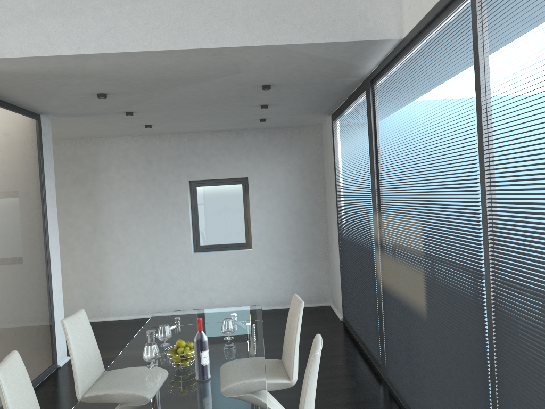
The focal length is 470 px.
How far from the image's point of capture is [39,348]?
15.3ft

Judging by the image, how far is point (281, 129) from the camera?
23.1 feet

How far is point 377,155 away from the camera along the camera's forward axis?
4.12 m

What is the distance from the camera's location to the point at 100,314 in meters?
7.00

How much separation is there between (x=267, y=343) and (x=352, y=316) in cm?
104

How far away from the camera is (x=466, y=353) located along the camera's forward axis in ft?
8.11

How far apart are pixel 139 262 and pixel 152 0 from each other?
4.63m

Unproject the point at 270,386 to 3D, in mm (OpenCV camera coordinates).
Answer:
(-16, 1204, 3118)

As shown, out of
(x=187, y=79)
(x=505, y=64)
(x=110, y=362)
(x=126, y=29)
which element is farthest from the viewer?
(x=110, y=362)

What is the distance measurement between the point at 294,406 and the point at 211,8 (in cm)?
305

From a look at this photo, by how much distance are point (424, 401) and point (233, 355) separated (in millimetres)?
1351

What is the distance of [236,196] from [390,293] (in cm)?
384

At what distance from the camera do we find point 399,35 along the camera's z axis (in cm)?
317

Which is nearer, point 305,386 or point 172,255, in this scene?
point 305,386

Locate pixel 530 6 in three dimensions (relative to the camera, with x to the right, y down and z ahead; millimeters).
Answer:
(957, -734, 1752)

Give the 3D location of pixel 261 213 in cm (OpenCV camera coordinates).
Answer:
(-16, 14, 706)

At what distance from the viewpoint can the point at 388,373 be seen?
13.3 feet

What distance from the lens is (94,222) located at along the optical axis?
6.97 metres

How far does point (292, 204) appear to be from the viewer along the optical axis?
23.2ft

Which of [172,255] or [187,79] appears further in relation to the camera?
[172,255]

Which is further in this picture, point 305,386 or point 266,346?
point 266,346

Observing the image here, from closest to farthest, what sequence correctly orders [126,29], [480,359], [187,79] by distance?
[480,359] → [126,29] → [187,79]

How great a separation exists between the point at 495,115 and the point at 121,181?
5875 mm
